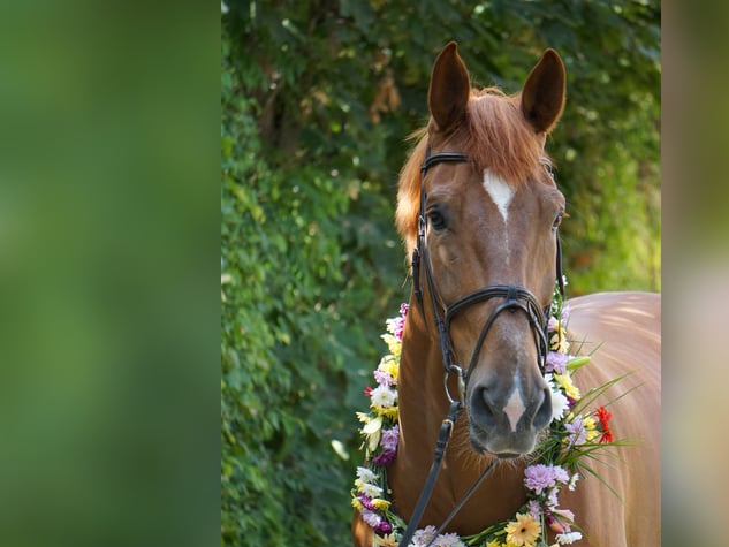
From where the picture was taken, the flower garland is about 9.4ft away.
From where the picture was taken, the bridle at (476,296) is about 8.6ft away.
From the image, the width of the bridle at (476,296) is estimated at 0.8ft.
